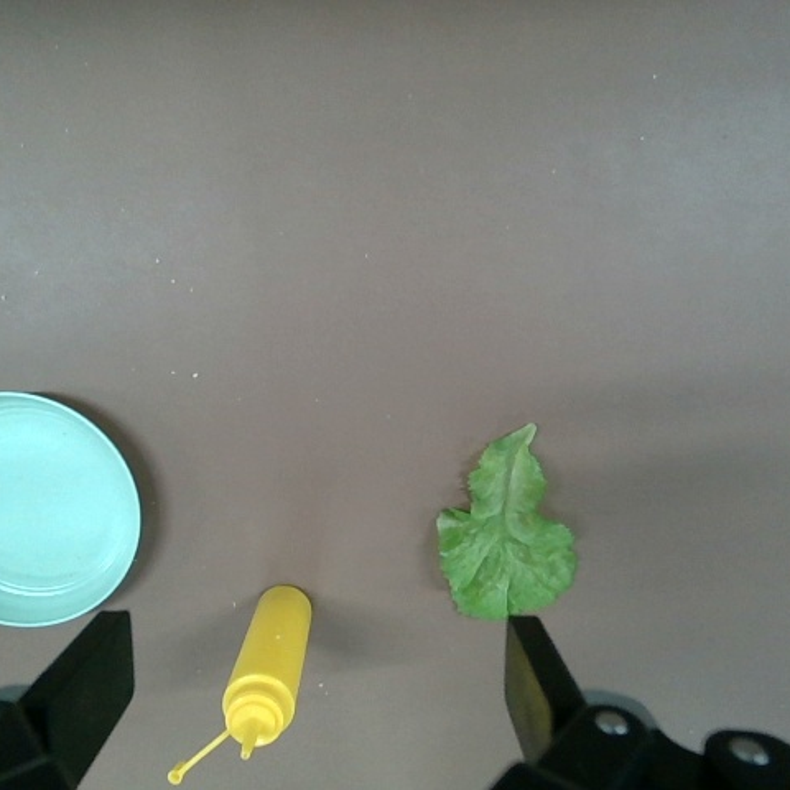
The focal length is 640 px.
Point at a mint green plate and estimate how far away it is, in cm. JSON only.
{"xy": [17, 506], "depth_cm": 53.1}
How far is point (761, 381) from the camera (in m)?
0.523
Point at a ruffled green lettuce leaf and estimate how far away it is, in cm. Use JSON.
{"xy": [506, 534], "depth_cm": 53.1}
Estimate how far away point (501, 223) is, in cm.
50.1
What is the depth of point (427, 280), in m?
0.508
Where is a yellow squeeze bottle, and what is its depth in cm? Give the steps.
Position in the image: (267, 662)
Edge pixels: (227, 681), (293, 716)
Size in the image = √((293 − 227)² + (716 − 681)²) = 75 px
Actual size ≈ 5.0 cm
Depth = focal length × actual size / size in the image = 640 × 5.0 / 75 = 42.7 cm
